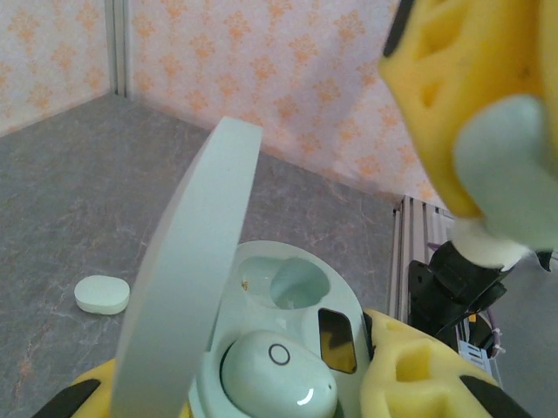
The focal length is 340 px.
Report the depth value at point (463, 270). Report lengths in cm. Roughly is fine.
Around 43cm.
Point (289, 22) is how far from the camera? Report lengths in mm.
Around 654mm.
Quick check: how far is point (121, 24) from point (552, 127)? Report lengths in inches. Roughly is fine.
Around 35in.
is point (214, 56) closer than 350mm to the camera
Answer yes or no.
No.
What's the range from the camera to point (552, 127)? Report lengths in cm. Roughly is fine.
Around 4cm.
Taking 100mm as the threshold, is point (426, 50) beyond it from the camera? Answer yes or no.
No.
